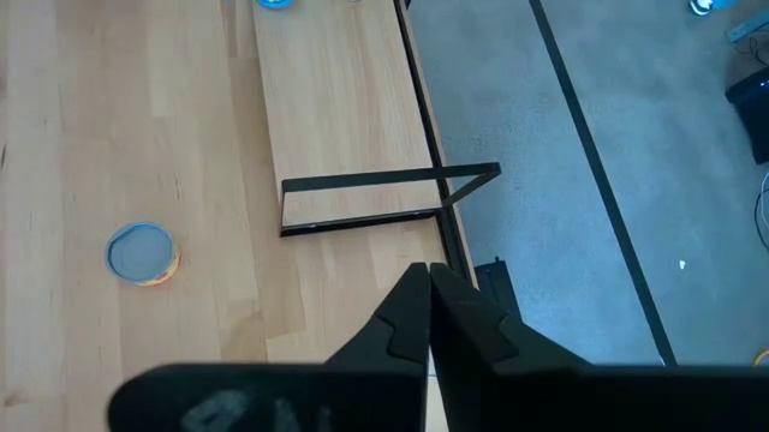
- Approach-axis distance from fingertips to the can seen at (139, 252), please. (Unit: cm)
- About 26.4 centimetres.
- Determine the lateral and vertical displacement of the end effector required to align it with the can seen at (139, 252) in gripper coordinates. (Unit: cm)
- 26.4 centimetres left and 12.3 centimetres down.
